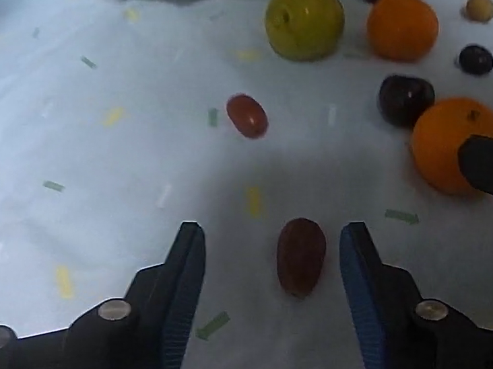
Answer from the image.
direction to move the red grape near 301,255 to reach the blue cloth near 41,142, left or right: left
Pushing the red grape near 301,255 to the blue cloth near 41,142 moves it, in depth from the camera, farther
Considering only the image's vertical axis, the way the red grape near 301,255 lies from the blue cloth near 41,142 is down.
